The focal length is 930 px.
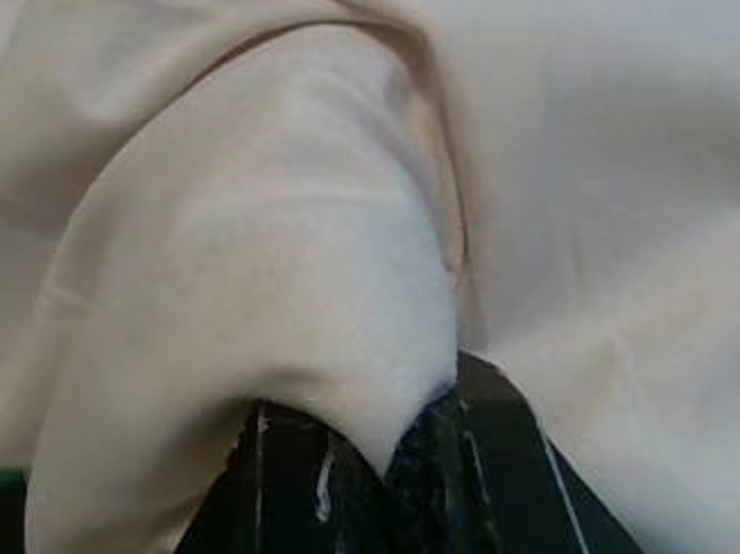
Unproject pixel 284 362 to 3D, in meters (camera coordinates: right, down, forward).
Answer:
(-0.007, 0.007, 0.075)

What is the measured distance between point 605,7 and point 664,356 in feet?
0.139

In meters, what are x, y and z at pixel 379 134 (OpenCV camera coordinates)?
(0.001, -0.015, 0.097)

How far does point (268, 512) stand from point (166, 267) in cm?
3.1

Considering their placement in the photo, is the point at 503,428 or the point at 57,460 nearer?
the point at 503,428

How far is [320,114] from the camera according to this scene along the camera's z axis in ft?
0.312

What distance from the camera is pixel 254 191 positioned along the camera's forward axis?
0.088 meters

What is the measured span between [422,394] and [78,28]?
7.4 centimetres

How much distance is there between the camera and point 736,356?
10.6cm

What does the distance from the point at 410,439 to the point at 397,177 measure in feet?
0.098

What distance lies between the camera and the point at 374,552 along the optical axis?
0.068 meters

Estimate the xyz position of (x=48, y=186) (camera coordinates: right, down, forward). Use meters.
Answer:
(-0.043, -0.012, 0.117)

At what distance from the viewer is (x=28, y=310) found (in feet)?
0.436

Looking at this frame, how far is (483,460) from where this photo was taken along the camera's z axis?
0.241ft

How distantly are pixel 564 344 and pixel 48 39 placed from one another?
0.255 feet

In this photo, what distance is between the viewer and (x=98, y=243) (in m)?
0.105

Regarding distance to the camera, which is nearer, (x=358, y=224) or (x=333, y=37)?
(x=358, y=224)

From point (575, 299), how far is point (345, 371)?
0.147 feet

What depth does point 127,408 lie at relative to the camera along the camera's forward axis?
0.090m

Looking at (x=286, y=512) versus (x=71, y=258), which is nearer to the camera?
(x=286, y=512)

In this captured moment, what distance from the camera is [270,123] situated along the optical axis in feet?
0.310
